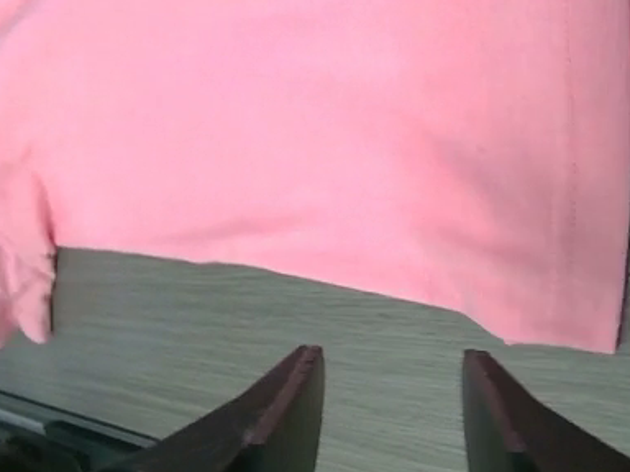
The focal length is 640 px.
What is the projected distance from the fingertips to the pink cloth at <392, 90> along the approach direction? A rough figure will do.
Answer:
11 centimeters
